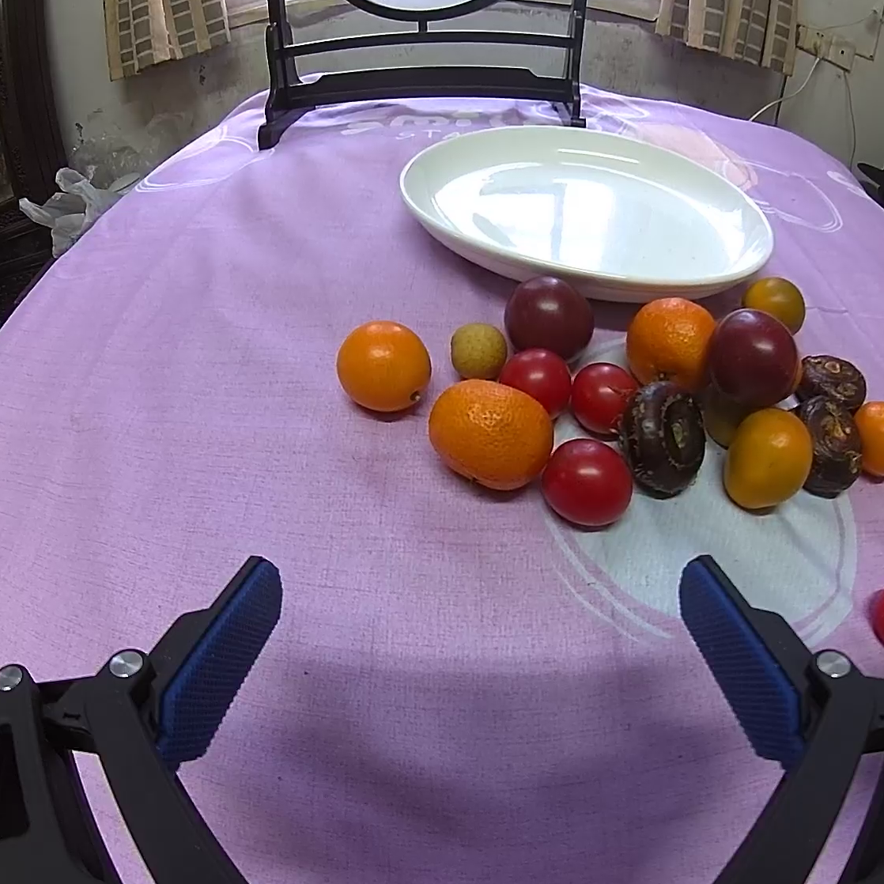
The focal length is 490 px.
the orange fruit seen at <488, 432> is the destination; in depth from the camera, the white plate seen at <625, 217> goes closer
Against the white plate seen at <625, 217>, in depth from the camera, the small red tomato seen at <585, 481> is closer.
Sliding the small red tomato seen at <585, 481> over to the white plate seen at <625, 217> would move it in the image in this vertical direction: up.
